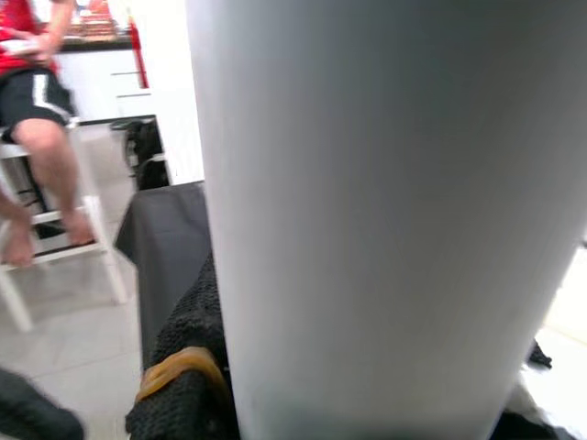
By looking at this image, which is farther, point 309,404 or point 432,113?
point 309,404

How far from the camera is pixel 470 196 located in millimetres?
45

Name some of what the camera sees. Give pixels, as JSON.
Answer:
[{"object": "person", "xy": [37, 110]}]

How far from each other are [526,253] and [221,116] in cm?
4.6

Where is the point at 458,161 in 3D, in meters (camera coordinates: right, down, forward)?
(0.019, -0.006, 0.044)

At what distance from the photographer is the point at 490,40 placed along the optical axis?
0.04 meters

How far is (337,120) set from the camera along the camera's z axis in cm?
4.3

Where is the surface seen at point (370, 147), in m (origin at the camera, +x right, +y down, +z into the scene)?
(0.009, -0.008, 0.044)

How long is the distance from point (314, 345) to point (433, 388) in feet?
0.07

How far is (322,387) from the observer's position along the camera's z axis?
6.3 centimetres

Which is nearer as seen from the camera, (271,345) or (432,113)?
(432,113)

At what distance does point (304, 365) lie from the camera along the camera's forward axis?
2.41 inches

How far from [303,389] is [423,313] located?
0.084ft

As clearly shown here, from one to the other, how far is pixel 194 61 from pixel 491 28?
36 mm

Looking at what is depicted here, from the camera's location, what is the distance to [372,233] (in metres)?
0.05

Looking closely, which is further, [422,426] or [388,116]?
[422,426]

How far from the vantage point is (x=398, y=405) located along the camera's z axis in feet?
0.21

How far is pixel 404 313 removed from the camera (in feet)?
0.18
